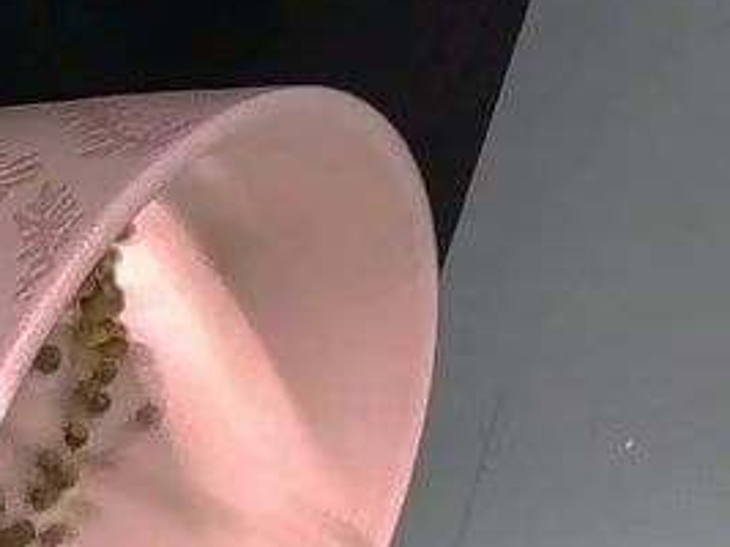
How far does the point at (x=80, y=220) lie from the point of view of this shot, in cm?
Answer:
12.5
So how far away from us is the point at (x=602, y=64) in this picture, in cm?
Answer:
73.4
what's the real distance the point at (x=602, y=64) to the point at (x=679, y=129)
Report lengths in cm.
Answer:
7.2
